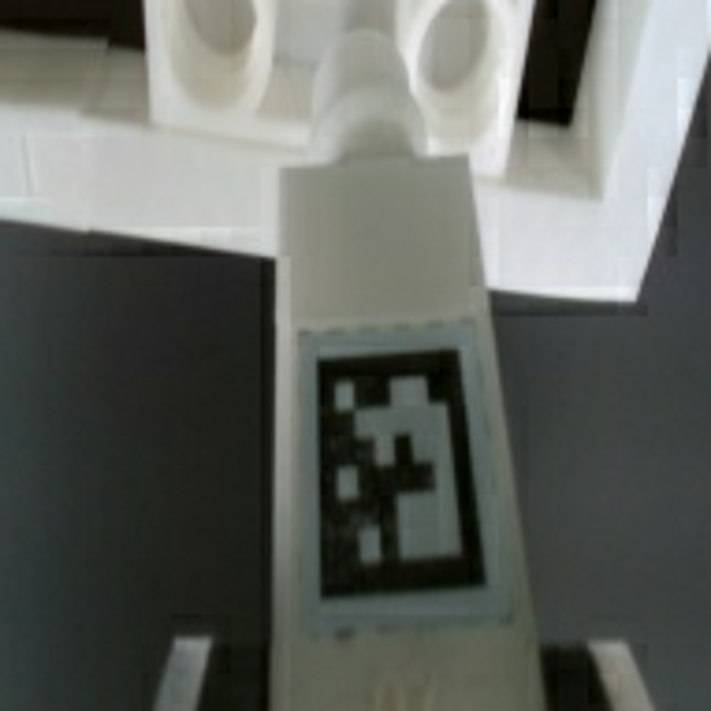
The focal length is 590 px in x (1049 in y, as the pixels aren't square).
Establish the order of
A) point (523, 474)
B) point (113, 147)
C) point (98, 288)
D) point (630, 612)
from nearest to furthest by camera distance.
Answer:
point (113, 147), point (98, 288), point (523, 474), point (630, 612)

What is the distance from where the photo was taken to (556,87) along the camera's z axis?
19.4 cm

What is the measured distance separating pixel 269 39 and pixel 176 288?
0.078 m

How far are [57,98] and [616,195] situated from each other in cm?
16.2

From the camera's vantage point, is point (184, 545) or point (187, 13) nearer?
point (187, 13)

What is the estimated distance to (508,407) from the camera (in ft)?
0.789

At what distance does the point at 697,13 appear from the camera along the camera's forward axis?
6.21 inches

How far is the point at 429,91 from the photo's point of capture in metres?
0.188

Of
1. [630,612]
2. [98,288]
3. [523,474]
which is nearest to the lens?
[98,288]

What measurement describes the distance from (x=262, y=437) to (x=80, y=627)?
0.359ft

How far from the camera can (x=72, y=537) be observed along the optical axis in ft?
0.832

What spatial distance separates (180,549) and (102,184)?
0.118 m

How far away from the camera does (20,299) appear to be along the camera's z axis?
0.213 m

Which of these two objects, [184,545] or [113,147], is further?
[184,545]

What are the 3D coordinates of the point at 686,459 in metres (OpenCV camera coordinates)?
(0.142, 0.025, 0.254)

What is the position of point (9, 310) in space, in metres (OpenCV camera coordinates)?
(-0.125, -0.009, 0.214)

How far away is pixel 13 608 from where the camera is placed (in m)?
0.267

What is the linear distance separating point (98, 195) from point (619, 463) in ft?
0.694

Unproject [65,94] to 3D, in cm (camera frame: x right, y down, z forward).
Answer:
(-8.2, -4.2, 16.8)

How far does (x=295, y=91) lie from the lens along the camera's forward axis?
6.93 inches

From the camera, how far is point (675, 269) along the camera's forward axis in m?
0.220

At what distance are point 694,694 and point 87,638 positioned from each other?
31.0 cm

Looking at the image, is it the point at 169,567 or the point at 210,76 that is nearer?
the point at 210,76
